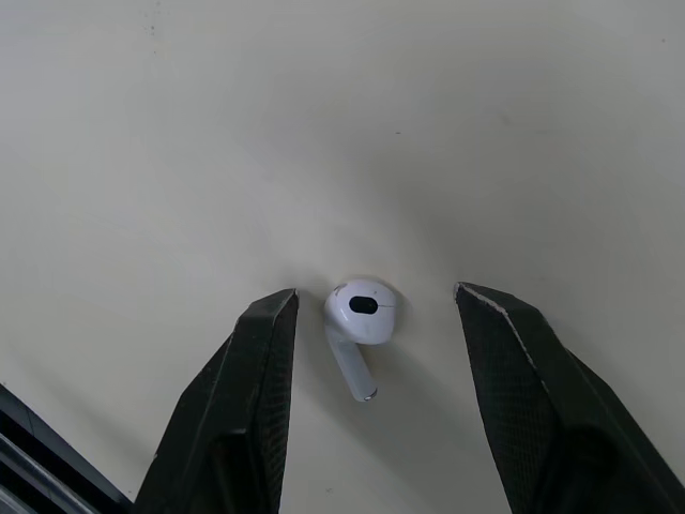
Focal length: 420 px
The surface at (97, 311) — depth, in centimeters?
approximately 11.1 centimeters
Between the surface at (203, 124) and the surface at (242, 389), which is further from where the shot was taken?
the surface at (203, 124)
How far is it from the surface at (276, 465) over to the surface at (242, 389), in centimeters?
approximately 2.1 centimeters
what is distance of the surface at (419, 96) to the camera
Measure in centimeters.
approximately 9.4 centimeters
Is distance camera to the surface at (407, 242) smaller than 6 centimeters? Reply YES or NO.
NO
